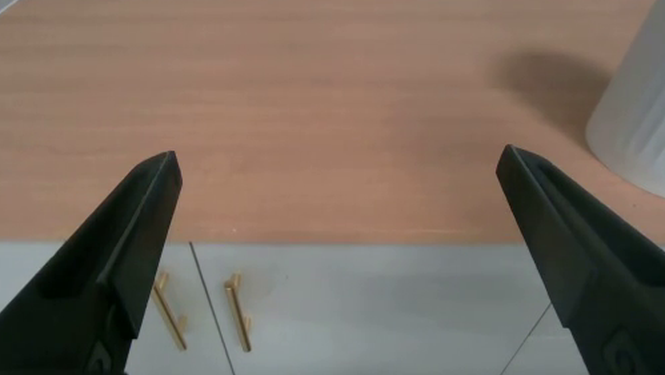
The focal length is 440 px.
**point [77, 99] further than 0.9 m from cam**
No

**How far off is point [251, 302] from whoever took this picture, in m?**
About 0.498 m

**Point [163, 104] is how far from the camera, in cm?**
About 53.8 cm

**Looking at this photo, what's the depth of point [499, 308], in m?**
About 0.539 m

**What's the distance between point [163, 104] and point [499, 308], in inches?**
About 19.4 in

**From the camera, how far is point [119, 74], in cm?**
About 58.9 cm

